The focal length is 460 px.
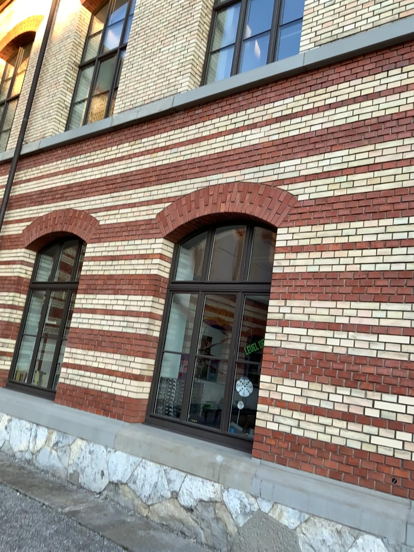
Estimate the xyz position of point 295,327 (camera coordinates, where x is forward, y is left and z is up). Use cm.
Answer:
(448, -87, -56)

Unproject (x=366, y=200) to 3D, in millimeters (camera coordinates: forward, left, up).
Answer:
(4336, -1516, 658)

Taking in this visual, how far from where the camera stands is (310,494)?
12.8 ft

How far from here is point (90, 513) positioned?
4.59 meters

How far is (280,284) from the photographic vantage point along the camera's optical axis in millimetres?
4703

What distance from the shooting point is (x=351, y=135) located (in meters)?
4.65

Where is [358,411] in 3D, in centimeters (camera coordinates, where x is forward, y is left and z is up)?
(393, -130, -121)

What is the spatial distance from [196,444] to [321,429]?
55.2 inches

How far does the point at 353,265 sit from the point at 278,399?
1.46m

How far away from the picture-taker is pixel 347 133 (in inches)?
185

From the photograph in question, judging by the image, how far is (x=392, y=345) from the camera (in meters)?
3.87

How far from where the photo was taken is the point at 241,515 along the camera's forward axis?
4199 millimetres

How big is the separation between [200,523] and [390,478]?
1.88 metres

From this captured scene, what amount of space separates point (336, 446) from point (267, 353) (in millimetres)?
1068

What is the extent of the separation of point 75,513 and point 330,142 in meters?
4.57

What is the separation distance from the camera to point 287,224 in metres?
4.84

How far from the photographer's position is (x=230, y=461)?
445 centimetres
